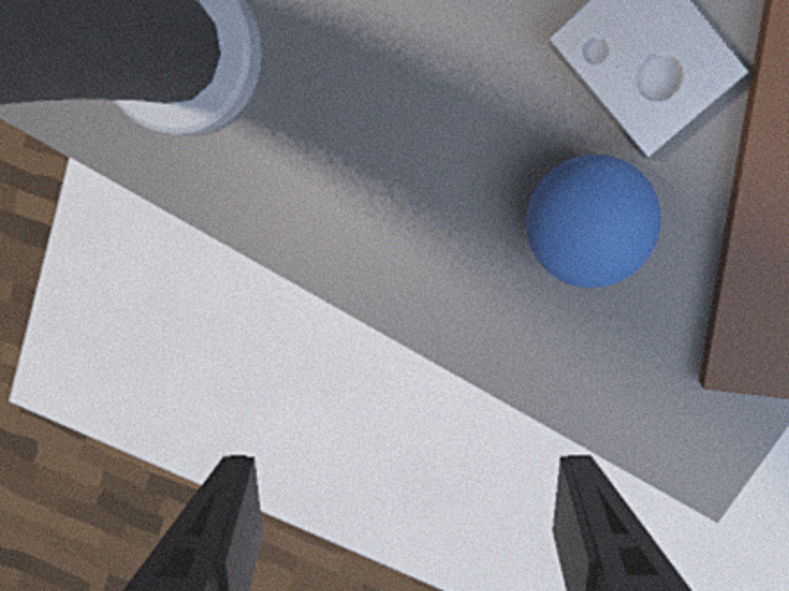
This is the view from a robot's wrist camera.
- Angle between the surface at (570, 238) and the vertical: 68 deg
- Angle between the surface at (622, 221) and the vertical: 67 deg
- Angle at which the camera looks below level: 76 deg
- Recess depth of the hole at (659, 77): 1.1 centimetres
